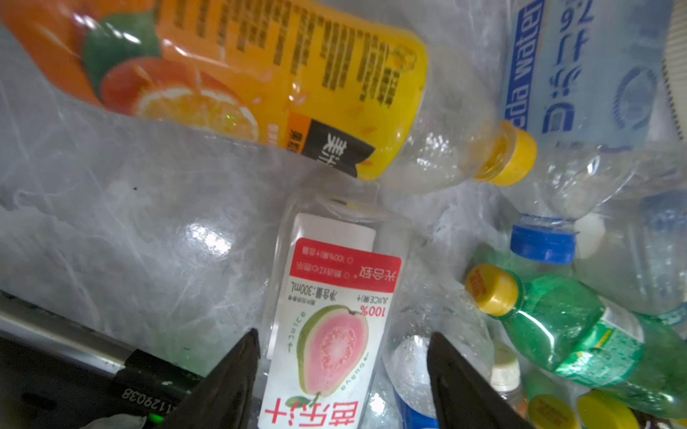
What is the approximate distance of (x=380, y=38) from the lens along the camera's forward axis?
0.283ft

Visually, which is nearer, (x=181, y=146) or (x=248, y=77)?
(x=248, y=77)

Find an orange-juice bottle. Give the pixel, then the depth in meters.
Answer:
(297,82), 0.082 meters

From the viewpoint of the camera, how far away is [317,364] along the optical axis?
0.111 m

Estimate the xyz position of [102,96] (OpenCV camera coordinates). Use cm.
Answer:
(-7.9, -3.6, 8.0)

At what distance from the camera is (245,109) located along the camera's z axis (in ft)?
0.282

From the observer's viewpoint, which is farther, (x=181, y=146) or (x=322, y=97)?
(x=181, y=146)

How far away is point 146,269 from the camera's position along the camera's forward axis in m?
0.135

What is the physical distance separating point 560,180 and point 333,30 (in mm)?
135

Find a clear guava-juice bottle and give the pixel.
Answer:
(326,334)

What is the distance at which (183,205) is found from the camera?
134mm

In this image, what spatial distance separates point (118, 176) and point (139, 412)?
0.129 metres

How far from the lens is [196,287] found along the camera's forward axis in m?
0.142

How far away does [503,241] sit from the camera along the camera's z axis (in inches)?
7.33

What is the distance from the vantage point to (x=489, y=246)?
7.24 inches

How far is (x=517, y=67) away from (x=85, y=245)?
0.261 meters

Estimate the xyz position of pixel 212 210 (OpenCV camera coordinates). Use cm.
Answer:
(-7.4, -0.1, 13.7)

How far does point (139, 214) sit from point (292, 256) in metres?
0.093
